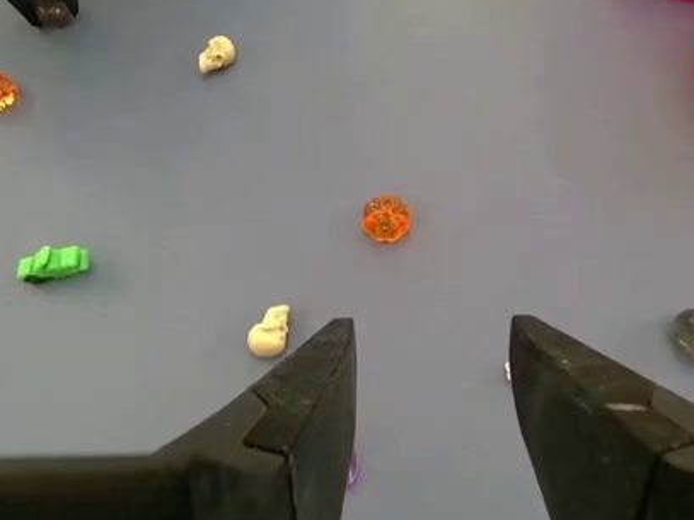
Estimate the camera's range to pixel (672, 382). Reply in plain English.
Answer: The camera is 8.8in from pixel (672, 382).
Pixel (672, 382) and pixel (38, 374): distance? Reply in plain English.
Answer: I get 10.9in.
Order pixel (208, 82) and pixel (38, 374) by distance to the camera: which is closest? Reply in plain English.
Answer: I'd say pixel (38, 374).
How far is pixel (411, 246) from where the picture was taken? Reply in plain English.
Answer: The camera is 10.4in from pixel (411, 246).
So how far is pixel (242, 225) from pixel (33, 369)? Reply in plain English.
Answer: Close to 4.5in.
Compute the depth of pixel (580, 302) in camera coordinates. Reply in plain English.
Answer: Roughly 9.5in.
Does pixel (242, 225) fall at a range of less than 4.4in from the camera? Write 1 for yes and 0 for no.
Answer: 0
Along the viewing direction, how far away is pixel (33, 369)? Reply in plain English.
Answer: Roughly 10.2in.
